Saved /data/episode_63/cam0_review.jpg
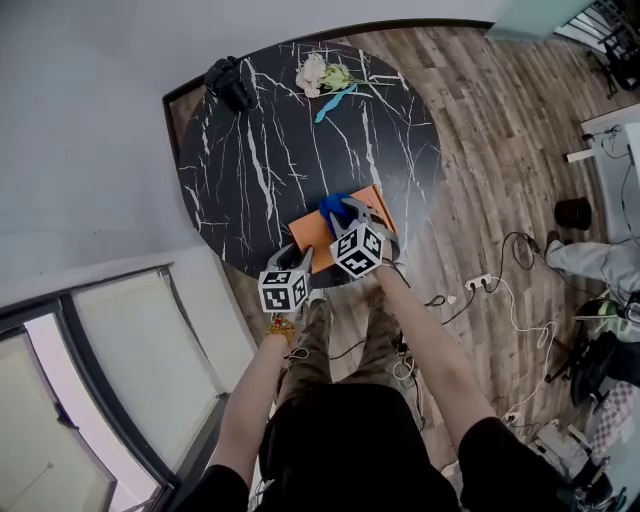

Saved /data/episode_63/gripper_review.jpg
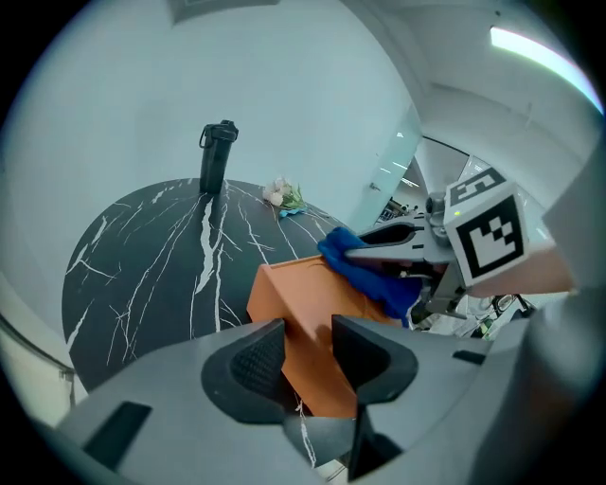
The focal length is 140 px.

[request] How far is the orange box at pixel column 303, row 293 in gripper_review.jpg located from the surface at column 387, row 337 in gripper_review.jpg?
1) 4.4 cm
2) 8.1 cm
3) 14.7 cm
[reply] 2
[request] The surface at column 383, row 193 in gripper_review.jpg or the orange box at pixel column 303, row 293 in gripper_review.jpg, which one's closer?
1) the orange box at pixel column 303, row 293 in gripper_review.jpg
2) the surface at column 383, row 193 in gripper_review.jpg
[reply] 1
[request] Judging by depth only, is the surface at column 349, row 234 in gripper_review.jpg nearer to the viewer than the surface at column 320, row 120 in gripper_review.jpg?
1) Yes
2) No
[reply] 1
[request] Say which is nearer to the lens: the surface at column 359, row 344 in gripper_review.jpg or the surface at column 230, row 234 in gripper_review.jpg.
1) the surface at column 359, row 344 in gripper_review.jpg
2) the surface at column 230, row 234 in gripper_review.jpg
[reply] 1
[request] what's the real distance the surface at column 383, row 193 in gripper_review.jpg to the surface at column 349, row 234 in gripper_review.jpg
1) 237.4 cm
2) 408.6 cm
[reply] 1
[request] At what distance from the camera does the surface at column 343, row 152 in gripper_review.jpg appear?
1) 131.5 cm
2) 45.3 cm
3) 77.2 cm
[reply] 1
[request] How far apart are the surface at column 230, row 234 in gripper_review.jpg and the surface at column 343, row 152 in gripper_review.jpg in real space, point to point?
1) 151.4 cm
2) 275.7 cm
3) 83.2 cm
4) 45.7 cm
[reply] 1
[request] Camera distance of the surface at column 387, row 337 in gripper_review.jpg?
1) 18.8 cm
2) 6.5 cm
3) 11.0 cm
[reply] 2
